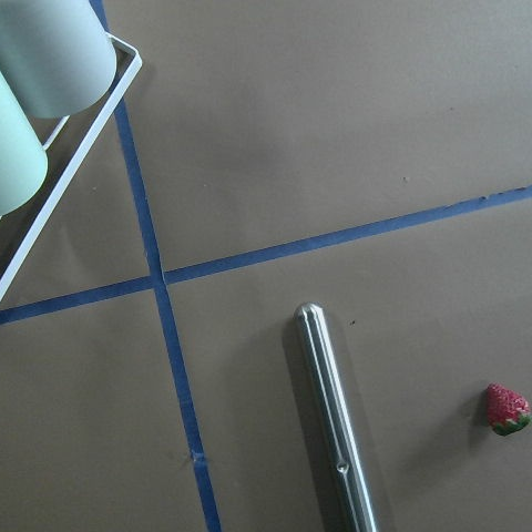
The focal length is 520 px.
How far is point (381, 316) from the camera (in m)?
0.400
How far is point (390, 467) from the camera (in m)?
0.387
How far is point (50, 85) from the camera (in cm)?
28.8
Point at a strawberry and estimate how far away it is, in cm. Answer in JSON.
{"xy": [507, 407], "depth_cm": 37.5}
